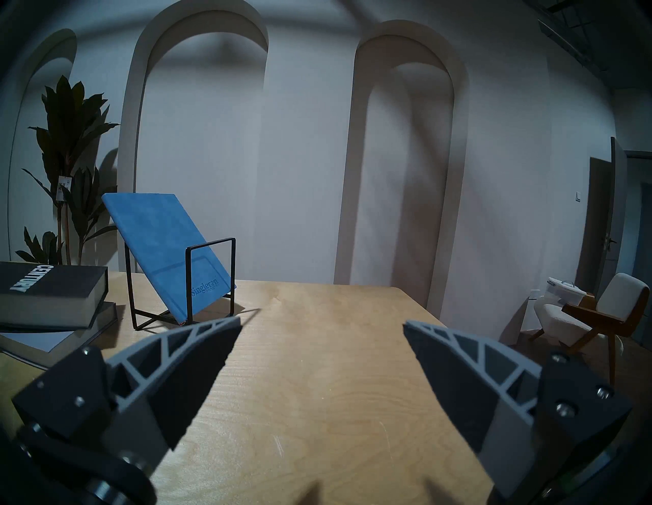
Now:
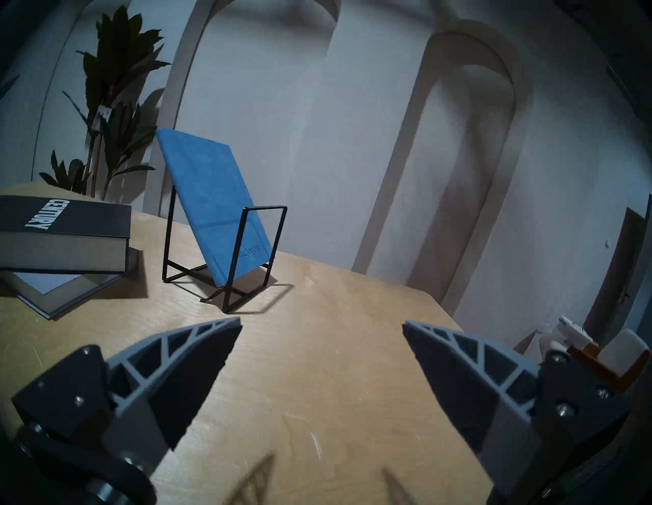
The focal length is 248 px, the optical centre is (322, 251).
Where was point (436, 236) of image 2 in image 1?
[407, 232]
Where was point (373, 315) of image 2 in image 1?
[340, 320]
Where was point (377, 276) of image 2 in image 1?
[358, 282]
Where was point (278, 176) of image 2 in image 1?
[243, 208]
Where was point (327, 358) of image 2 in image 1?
[291, 368]
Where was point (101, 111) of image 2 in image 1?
[62, 182]
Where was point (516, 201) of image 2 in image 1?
[474, 181]
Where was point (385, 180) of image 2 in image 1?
[346, 191]
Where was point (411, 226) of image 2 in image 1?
[381, 229]
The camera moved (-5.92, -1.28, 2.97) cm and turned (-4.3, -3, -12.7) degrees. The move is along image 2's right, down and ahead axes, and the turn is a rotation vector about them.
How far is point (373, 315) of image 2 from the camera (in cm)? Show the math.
In image 1: (340, 320)
Lens distortion: small
Corrected for the turn = (340, 320) rotated by (4.3, 3, 12.7) degrees = (339, 304)
Parallax in x = 339 − 373 = -34 px
Pixels from centre = 339 − 322 = 17 px
Depth = (focal length × move right − pixels from centre × move ahead) ÷ parallax = (248 × (-5.92) − 17 × 2.97) ÷ (-34) = (-1468.16 − 50.49) ÷ (-34) = -1518.65 ÷ (-34) = 44.7 cm
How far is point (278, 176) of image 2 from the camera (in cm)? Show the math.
In image 1: (243, 208)
Lens distortion: small
Corrected for the turn = (243, 208) rotated by (4.3, 3, 12.7) degrees = (269, 174)
Parallax in x = 269 − 278 = -9 px, too small to triangulate
Estimated depth ≈ 151.1 cm
